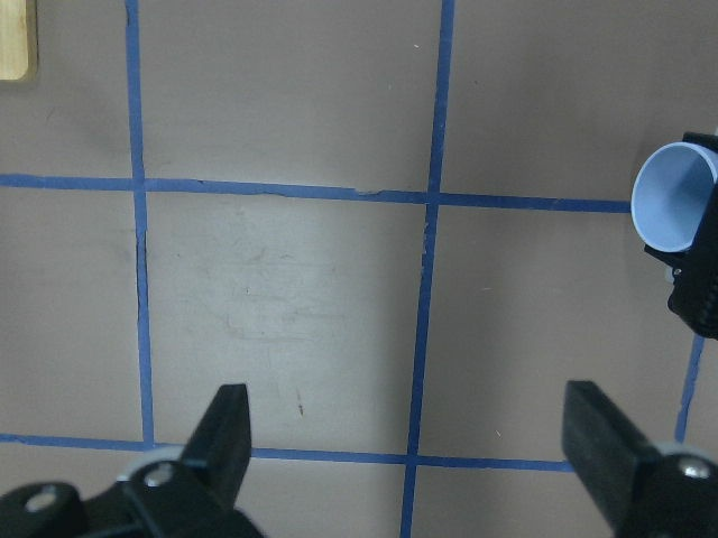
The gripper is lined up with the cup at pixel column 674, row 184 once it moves 21 cm to the right and 5 cm up.
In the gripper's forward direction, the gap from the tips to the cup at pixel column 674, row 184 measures 24 cm.
